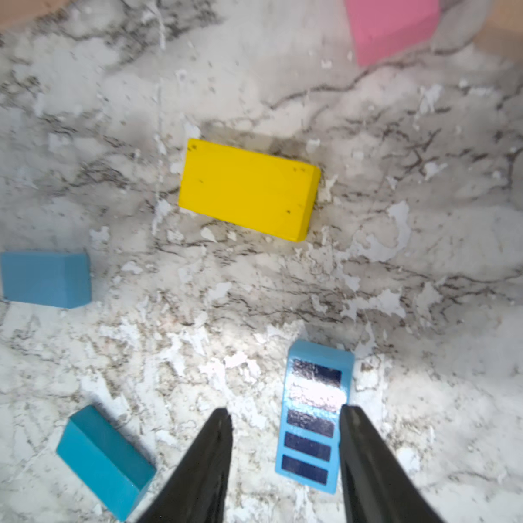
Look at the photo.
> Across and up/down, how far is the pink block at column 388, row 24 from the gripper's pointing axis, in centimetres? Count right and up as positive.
4, 11
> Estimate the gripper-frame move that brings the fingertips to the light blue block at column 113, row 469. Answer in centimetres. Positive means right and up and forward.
-10, -9, 4
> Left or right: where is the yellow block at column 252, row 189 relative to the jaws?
left
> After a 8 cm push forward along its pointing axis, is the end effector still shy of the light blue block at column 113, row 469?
Nope
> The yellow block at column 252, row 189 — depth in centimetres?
13
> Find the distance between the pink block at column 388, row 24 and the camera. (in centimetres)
10
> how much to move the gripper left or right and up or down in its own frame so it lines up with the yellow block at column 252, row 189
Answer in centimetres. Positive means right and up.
-1, 6
